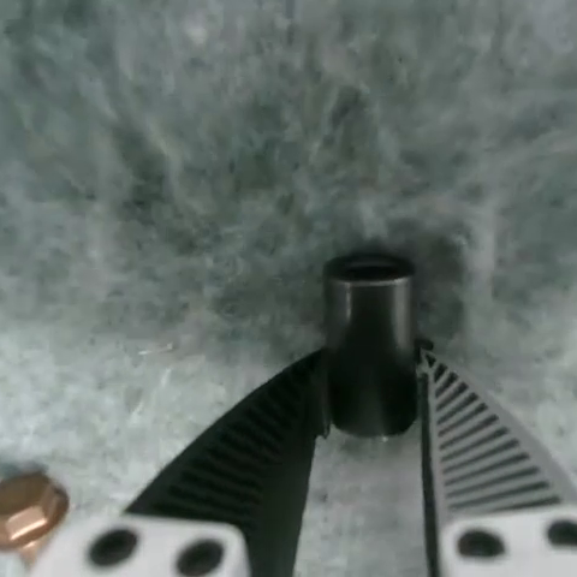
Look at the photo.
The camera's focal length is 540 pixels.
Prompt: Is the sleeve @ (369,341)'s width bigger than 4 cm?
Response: no

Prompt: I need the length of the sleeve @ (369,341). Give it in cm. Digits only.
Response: 3.9

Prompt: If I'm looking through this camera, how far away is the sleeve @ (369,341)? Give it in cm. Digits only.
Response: 10.5

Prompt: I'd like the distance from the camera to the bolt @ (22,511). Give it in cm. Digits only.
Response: 13.5

